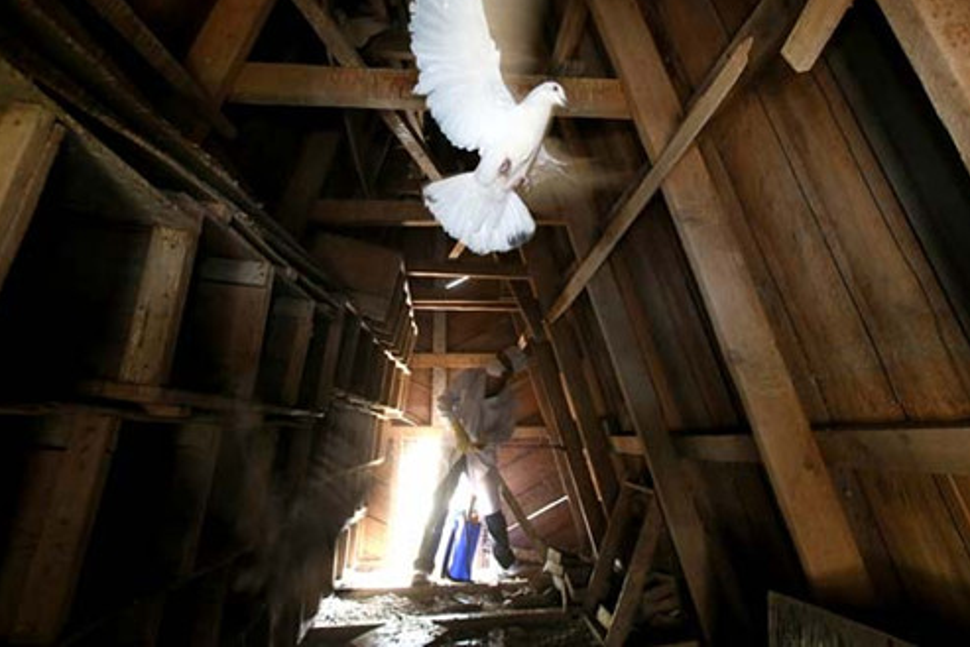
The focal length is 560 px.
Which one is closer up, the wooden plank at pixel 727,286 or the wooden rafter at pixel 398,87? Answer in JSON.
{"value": "wooden plank"}
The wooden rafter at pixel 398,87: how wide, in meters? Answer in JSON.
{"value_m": 0.13}
